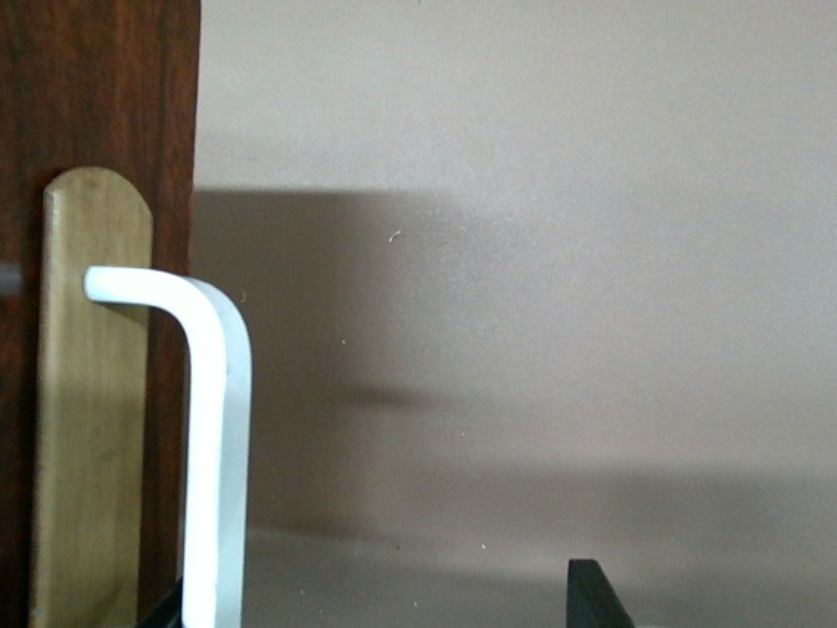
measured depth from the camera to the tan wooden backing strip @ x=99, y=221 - 121 mm
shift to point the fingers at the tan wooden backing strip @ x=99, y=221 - left 62 mm, up 95 mm
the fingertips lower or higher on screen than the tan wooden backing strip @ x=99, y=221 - lower
